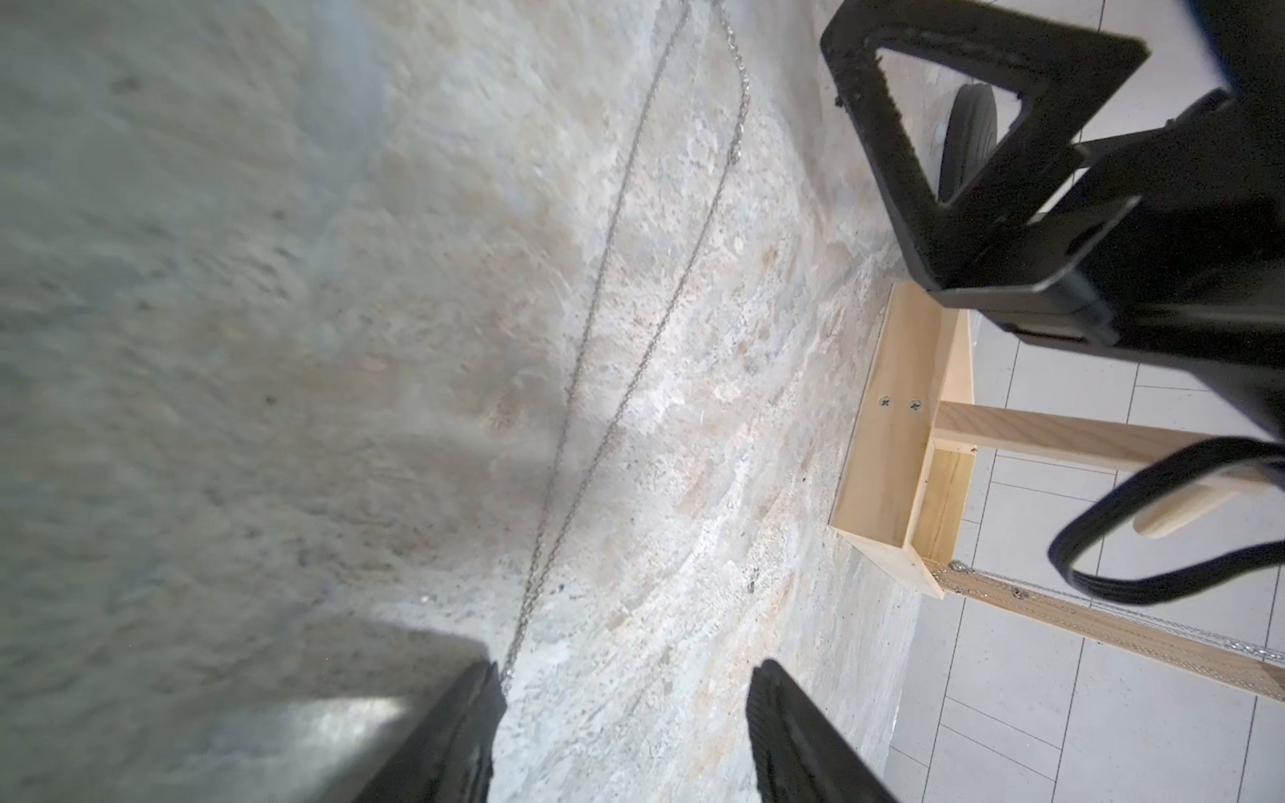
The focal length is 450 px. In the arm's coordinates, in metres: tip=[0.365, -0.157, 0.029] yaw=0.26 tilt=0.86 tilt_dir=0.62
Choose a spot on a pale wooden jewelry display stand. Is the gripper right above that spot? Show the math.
Pale wooden jewelry display stand: at (898, 415)
Spot straight below the gripper: (556, 629)
Gap right in the image ≈ 0.228 m
Gap up in the image ≈ 0.021 m
Image right, in the arm's axes = (cos(yaw), sin(yaw)) = (cos(0.26), sin(0.26)) = (0.966, 0.257)
Image up, in the arm's axes = (-sin(yaw), cos(yaw)) = (-0.257, 0.966)
Move = gap right × image right + gap up × image up = 0.228 × (0.966, 0.257) + 0.021 × (-0.257, 0.966) = (0.215, 0.079) m
New position = tip + move = (0.365, -0.157) + (0.215, 0.079) = (0.580, -0.078) m
Distance to move = √(0.215² + 0.079²) = 0.229 m
Lined up (within 0.02 m)? 0.229 ≥ 0.02, so no
